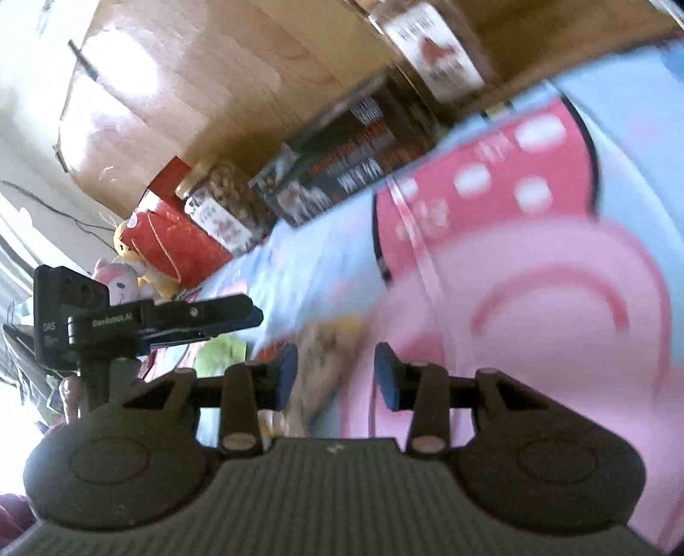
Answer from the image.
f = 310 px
Of the tan packet located at (x=325, y=355) and the red carton located at (x=171, y=231), the more remote from the camera is the red carton.
The camera sees the spot at pixel (x=197, y=182) at a depth of 42 centimeters.
From the viewpoint of this photo, the spot at pixel (x=592, y=152) is 13 centimeters away.
